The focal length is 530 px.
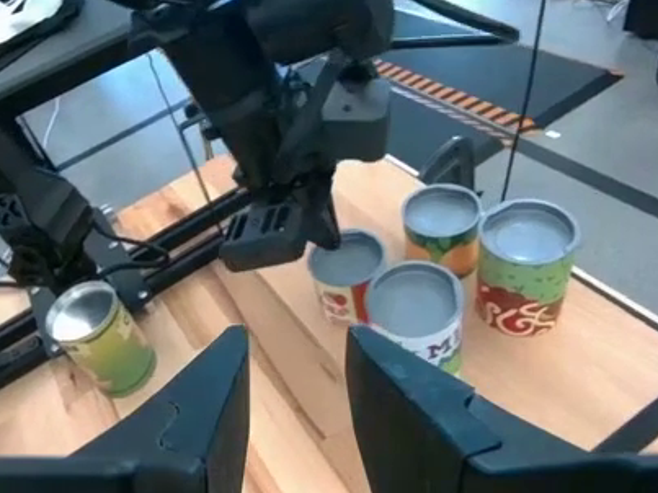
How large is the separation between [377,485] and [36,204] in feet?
1.503

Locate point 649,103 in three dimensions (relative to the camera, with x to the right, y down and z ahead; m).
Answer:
(1.118, -0.505, 2.065)

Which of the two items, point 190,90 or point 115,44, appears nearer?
point 190,90

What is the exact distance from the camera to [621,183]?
1.808 m

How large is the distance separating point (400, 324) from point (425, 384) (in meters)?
0.281

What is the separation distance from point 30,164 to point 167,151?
2003mm

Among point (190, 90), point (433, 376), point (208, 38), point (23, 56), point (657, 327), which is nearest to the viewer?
point (433, 376)

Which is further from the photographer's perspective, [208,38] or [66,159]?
[66,159]

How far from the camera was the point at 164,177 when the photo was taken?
2213 millimetres

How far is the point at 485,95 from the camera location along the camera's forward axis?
7.354 feet

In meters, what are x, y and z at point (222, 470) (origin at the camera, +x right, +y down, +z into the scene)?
(-0.014, 0.029, 0.066)

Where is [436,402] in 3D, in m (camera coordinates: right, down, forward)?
(0.014, 0.021, 0.075)

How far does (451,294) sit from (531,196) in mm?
1575

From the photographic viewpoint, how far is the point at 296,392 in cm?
47.4

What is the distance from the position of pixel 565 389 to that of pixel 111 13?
2.781ft

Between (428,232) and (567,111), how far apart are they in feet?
6.243

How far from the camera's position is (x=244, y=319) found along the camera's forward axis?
21.33 inches

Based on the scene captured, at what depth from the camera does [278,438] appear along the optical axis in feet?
1.464

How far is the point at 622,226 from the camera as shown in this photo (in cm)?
168.4

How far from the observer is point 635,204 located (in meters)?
1.738

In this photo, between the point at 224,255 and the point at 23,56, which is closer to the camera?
the point at 224,255

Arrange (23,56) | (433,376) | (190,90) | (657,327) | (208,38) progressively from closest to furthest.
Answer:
(433,376)
(208,38)
(190,90)
(657,327)
(23,56)

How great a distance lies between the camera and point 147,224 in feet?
2.203
